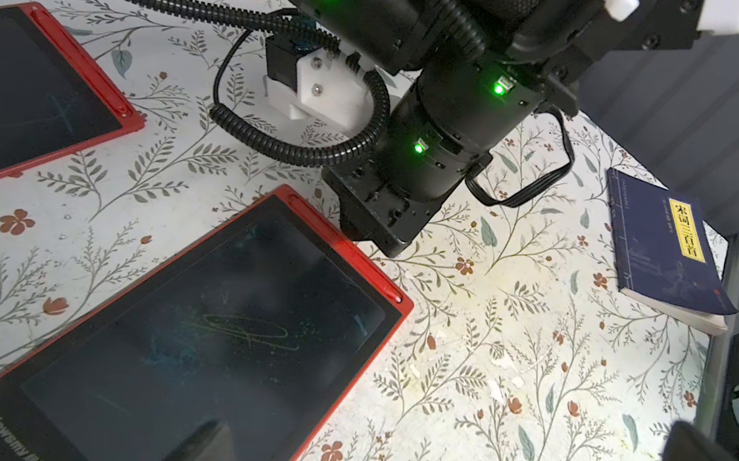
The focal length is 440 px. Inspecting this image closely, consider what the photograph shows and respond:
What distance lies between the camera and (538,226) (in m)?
0.45

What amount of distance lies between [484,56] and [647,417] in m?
0.36

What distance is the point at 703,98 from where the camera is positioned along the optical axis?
54.0 centimetres

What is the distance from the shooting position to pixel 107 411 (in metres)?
0.28

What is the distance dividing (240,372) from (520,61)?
0.796ft

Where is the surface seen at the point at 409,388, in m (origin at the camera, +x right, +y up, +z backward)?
(0.033, -0.105, -0.327)

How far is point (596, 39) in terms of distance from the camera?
14.0 centimetres

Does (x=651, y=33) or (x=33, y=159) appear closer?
(x=651, y=33)

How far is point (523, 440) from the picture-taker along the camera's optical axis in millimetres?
329

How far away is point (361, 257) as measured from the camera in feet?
1.21

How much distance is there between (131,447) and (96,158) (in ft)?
0.62

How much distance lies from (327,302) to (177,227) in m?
0.12

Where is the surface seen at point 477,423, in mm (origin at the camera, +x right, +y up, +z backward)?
(82, -132, -327)

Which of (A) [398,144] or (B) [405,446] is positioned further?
(B) [405,446]

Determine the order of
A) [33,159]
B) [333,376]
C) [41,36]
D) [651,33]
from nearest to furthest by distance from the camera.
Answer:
[651,33]
[333,376]
[33,159]
[41,36]

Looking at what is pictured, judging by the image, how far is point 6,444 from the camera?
10.14 inches

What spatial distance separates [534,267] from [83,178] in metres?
0.37

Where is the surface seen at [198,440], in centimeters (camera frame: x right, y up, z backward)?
(-3.1, -3.7, -9.6)

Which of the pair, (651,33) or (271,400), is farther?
(271,400)

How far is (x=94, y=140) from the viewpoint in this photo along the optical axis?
35.5cm

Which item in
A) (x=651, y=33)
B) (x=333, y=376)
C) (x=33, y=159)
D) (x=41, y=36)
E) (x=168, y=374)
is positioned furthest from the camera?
(x=41, y=36)

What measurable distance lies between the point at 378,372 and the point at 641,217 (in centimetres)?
38.8

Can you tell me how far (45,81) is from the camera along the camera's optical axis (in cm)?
36.7
